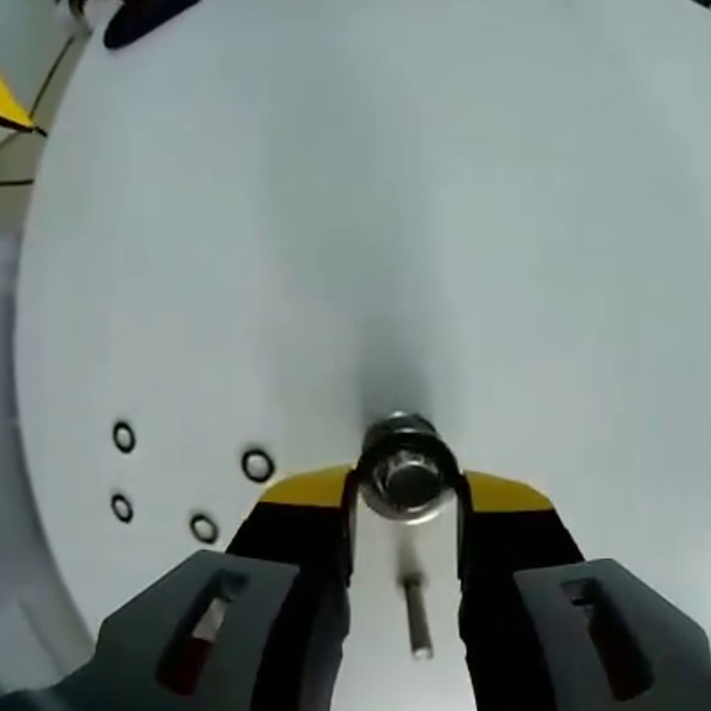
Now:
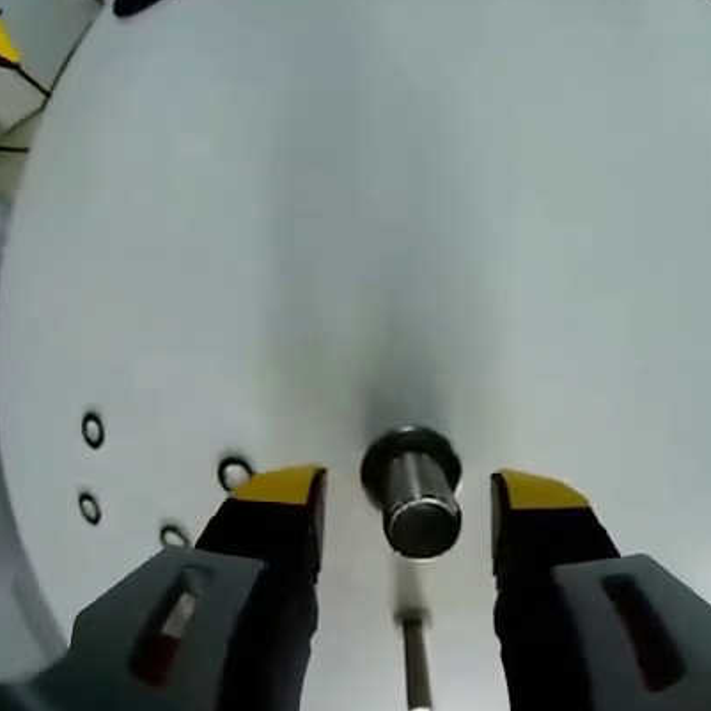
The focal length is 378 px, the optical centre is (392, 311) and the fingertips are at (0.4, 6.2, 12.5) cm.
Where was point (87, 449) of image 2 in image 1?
[119, 454]
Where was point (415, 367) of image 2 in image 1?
[402, 366]
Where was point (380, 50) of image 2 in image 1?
[355, 78]
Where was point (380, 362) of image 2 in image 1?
[372, 364]
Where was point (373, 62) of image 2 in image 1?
[349, 91]
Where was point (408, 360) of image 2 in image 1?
[395, 361]
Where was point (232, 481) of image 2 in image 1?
[255, 469]
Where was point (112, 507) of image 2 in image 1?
[144, 506]
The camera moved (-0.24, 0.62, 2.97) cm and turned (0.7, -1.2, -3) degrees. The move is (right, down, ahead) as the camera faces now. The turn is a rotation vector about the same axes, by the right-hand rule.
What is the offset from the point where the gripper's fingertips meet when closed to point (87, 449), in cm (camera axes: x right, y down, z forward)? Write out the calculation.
Match in image 1: (119, 454)
Lens distortion: too large to triangulate
Depth by eye ≈ 13.8 cm
Right of the camera ≈ -15.8 cm
Down from the camera ≈ 7.2 cm
Offset = (right, down, depth) - fingertips = (-15.8, 7.2, 13.8) - (0.4, 6.2, 12.5) = (-16.2, 1.0, 1.3) cm
Between the fingers? no
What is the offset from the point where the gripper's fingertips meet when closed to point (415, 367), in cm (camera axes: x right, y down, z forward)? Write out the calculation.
Match in image 1: (402, 366)
Lens distortion: small
Corrected for the turn = (402, 366) rotated by (-0.7, 1.2, 3) degrees = (407, 371)
Disparity in x = 407 - 415 = -8 px, too small to triangulate
Depth by eye ≈ 14.7 cm
Right of the camera = (x - centre x) * depth / focal length = (415 - 392) * 14.7 / 378 = 0.9 cm
Down from the camera = (y - centre y) * depth / focal length = (367 - 311) * 14.7 / 378 = 2.2 cm
Offset = (right, down, depth) - fingertips = (0.9, 2.2, 14.7) - (0.4, 6.2, 12.5) = (0.5, -4.0, 2.2) cm
Between the fingers? no
